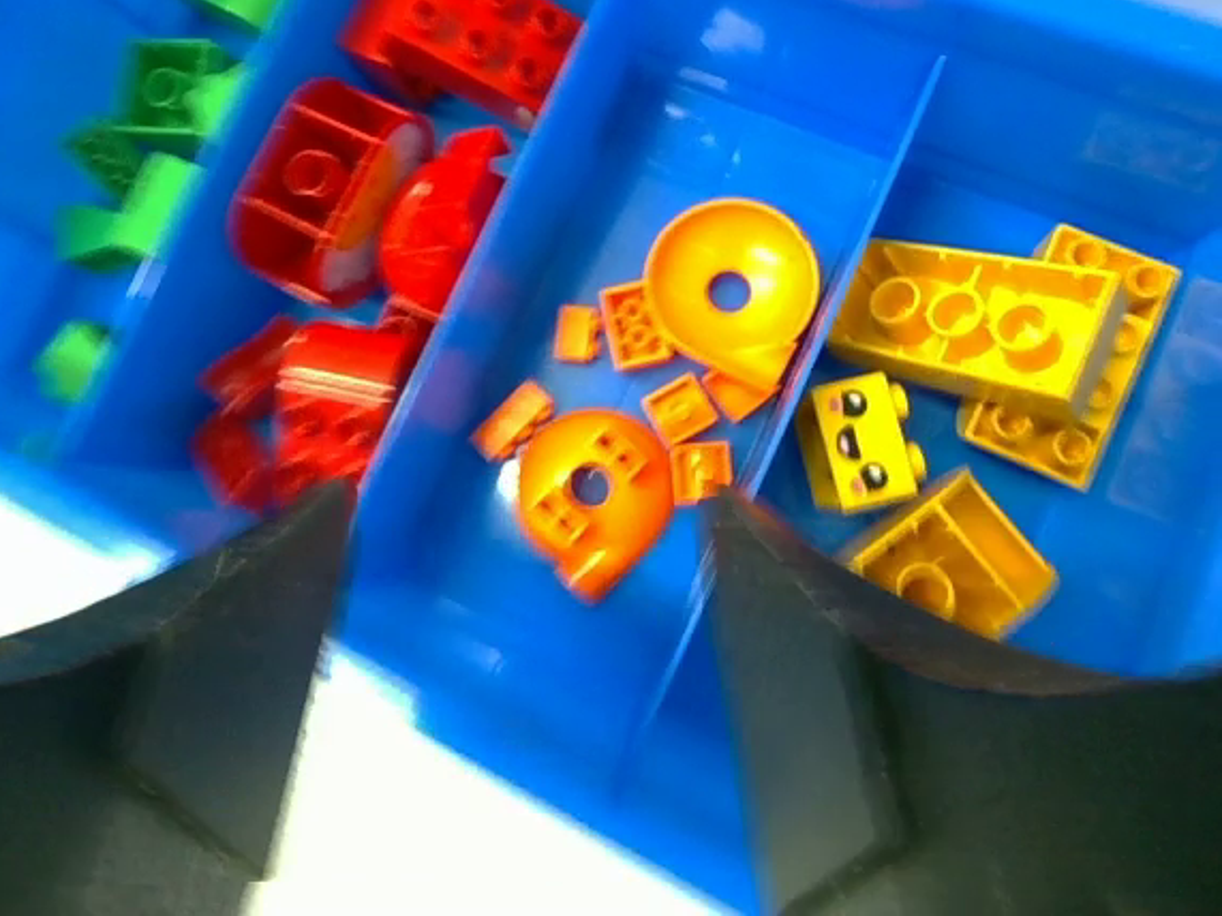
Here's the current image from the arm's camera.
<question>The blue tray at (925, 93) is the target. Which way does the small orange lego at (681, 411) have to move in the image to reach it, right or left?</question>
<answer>right</answer>
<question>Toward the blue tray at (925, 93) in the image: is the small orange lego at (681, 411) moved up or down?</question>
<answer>up</answer>
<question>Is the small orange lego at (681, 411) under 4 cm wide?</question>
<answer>yes</answer>
